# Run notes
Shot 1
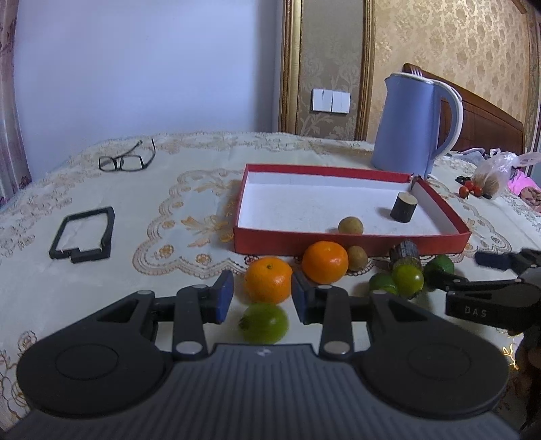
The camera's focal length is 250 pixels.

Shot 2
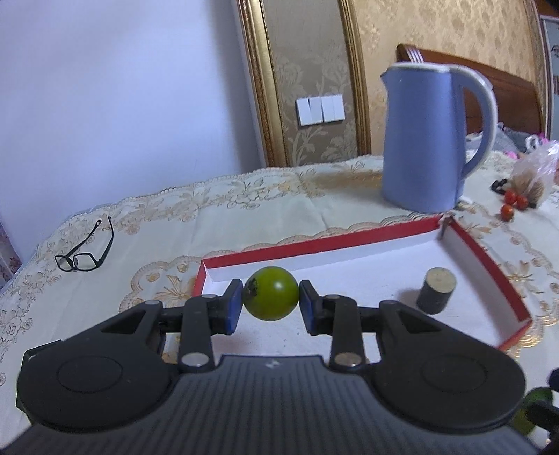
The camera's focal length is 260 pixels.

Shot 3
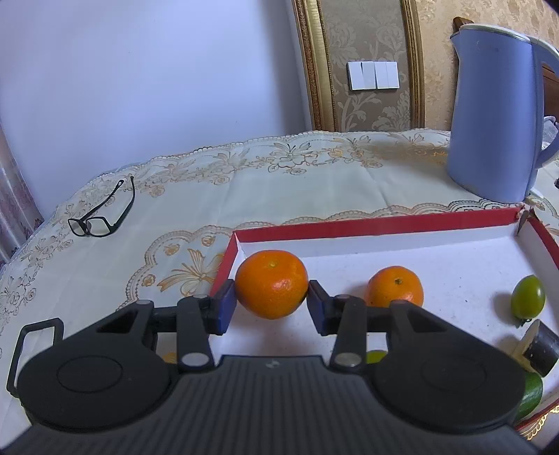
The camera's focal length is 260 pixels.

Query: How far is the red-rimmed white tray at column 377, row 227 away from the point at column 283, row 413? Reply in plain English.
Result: It comes to 7.7 inches.
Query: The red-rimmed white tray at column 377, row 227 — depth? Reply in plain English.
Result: Roughly 8.5 inches from the viewpoint.
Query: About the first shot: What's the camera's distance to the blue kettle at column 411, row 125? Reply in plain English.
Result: Approximately 17.0 inches.
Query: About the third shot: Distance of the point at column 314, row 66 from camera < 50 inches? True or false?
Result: true
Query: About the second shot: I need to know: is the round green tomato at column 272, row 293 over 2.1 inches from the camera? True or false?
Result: true
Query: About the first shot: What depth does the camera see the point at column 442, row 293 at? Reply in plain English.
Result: Its depth is about 8.3 inches.
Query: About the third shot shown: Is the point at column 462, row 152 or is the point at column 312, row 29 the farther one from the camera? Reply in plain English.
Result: I'd go with the point at column 312, row 29.
